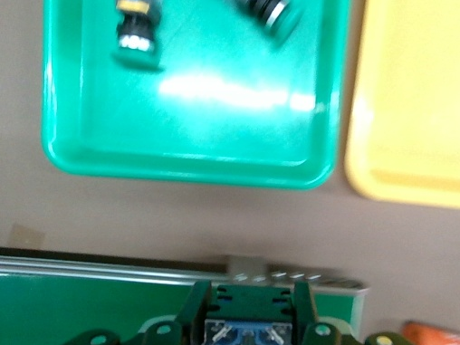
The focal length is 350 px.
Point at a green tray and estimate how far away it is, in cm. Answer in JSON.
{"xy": [237, 108], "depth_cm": 32.7}
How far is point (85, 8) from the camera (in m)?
0.304
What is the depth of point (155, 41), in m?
0.314
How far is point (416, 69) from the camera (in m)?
0.338
